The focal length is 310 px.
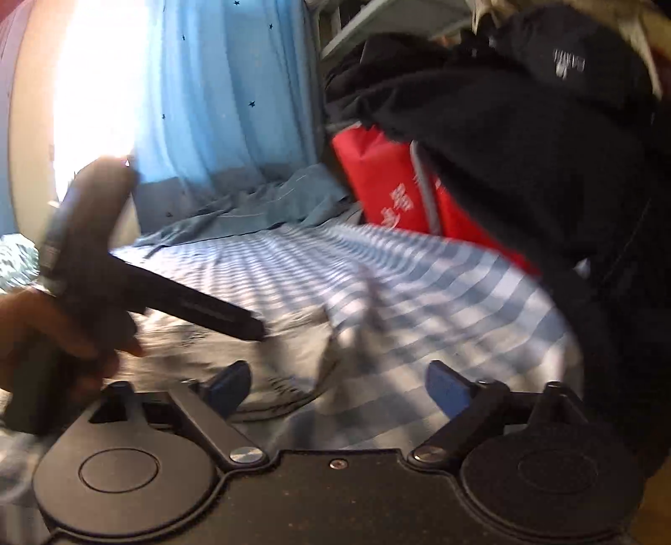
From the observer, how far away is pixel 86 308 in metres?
0.125

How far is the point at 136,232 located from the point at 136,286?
1.447m

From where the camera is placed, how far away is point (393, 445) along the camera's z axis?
0.146 metres

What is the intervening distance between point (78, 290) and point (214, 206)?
129.1 centimetres

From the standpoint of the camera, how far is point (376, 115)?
353 millimetres

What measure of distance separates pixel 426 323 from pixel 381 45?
457 mm

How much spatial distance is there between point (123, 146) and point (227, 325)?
5.304 ft

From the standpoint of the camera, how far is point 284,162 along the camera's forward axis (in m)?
1.451

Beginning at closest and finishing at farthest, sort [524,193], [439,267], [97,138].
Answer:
[524,193] → [439,267] → [97,138]

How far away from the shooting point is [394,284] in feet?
1.265

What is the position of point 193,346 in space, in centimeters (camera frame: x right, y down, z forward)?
(-12.6, 5.0, 24.9)

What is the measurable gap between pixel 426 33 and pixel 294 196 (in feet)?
3.293

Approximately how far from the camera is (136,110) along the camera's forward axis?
1.099 meters

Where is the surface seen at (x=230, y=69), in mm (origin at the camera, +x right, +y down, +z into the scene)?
(-547, -1103, 1224)

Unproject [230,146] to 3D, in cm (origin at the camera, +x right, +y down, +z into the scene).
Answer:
(-53.1, -69.3, 135.2)

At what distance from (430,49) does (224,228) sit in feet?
3.165

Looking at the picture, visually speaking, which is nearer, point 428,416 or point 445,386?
point 445,386

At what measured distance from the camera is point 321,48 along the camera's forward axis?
128.3 centimetres

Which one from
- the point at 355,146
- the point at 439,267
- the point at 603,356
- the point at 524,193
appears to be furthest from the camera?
the point at 355,146

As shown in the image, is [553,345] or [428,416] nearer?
[428,416]

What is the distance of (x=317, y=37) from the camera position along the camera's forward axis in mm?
1241

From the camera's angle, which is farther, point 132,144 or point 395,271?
point 132,144

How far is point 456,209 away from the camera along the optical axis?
0.409m
